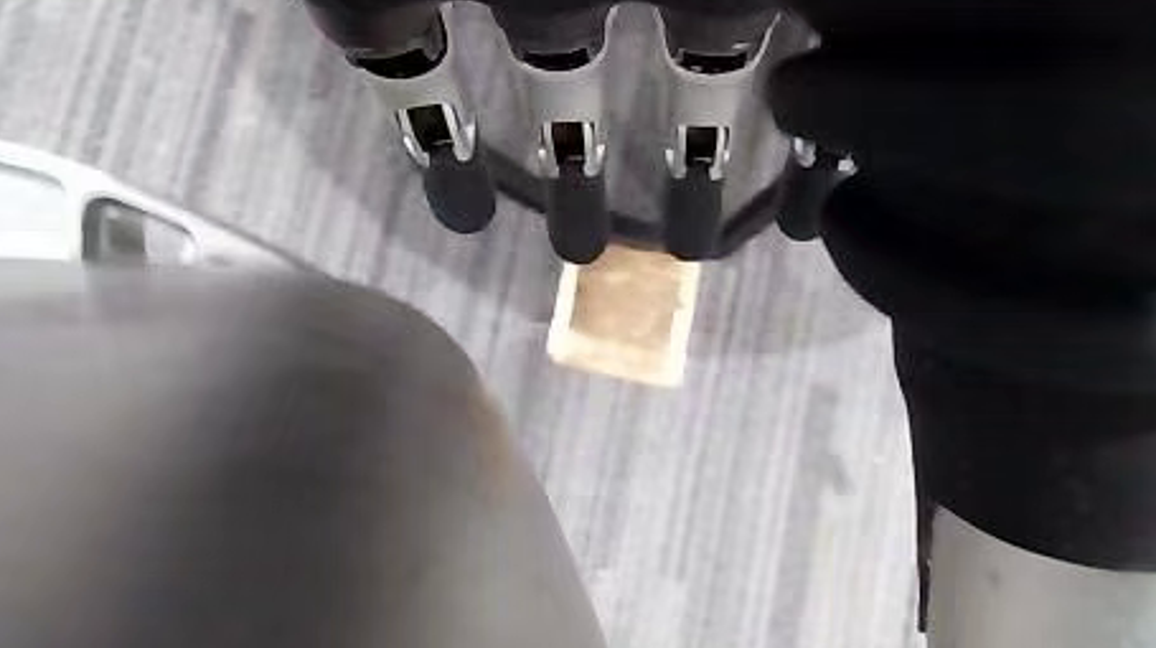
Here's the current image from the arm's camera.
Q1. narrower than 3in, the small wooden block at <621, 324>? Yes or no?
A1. No.

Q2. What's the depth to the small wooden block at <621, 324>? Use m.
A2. 0.644m, roughly.

